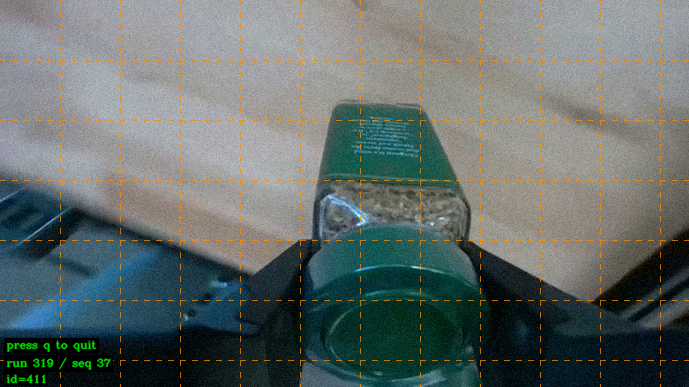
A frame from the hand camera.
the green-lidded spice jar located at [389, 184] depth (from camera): 9.1 cm
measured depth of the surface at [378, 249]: 7.3 cm
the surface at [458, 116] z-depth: 19.7 cm
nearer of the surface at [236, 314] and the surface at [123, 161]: The surface at [236, 314]
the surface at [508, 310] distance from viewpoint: 7.1 cm
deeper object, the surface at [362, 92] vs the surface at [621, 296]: The surface at [621, 296]
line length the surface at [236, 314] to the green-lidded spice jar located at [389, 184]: 4.9 cm
